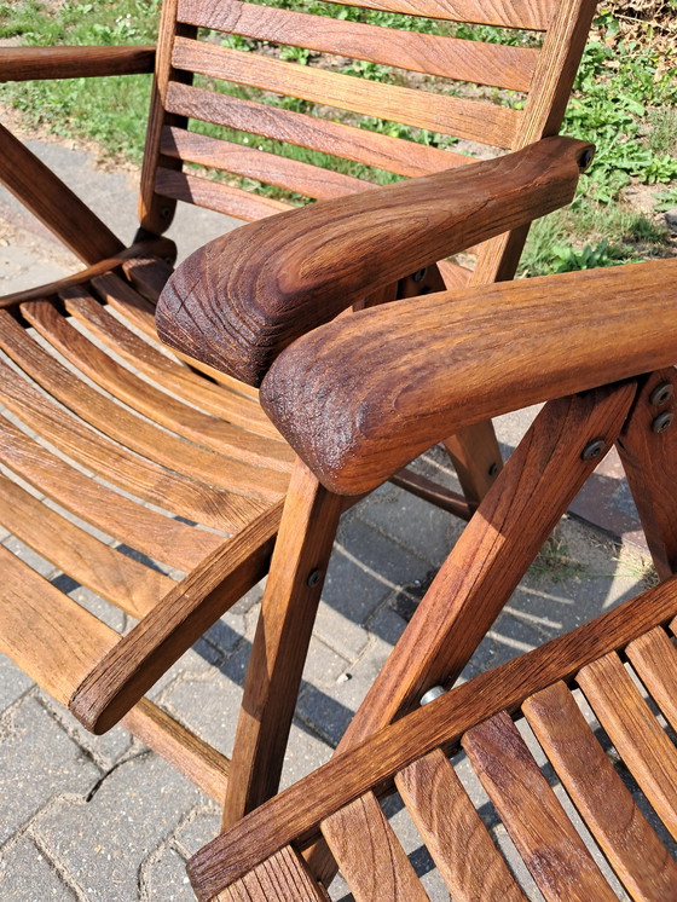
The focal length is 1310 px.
1. Of the two, the gray paving brick at pixel (117,826) and the wooden armrest at pixel (349,254), which one is farther back?
The gray paving brick
2. What's the camera's distance to the horizontal wooden slat at pixel (353,93)? Write numbers in words.
One hundred forty-eight centimetres
3. Say which is nearer to the lens: the chair leg at pixel (282,642) or point (102,307).
The chair leg at pixel (282,642)
4. Report the depth value at point (357,345). Write numbers in words.
Eighty-six centimetres
